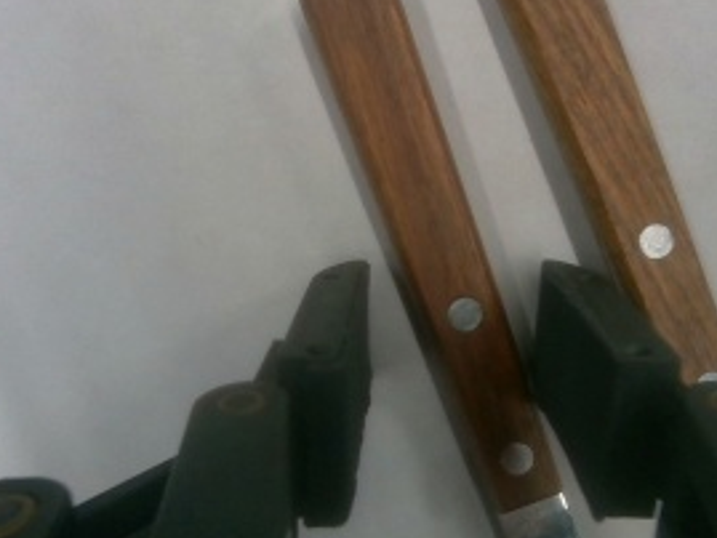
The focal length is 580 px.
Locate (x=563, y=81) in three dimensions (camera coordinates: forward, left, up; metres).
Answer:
(0.095, -0.035, 0.032)

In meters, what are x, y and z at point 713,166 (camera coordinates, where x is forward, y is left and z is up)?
(0.104, -0.067, 0.019)

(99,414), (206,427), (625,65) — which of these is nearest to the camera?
(206,427)

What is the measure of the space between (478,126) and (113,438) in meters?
0.092

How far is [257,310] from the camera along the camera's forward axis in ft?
0.366

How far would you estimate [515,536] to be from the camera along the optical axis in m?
0.103

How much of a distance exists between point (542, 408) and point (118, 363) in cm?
8.0

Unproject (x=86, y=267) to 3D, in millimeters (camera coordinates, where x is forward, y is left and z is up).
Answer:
(113, 51, 0)

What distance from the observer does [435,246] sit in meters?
0.098

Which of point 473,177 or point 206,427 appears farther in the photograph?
point 473,177

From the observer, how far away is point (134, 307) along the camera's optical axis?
113 millimetres

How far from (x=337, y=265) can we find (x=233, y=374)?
29mm

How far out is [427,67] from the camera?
4.18 inches

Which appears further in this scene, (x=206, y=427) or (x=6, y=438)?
(x=6, y=438)

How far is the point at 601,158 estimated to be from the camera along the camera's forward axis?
95 millimetres

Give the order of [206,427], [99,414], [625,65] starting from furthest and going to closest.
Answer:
[99,414] → [625,65] → [206,427]

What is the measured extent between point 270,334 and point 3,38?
0.073 metres

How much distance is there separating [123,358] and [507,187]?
0.261 ft

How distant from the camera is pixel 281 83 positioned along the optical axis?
108mm

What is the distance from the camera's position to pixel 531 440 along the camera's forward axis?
0.325 feet

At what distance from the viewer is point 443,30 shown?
4.16 inches
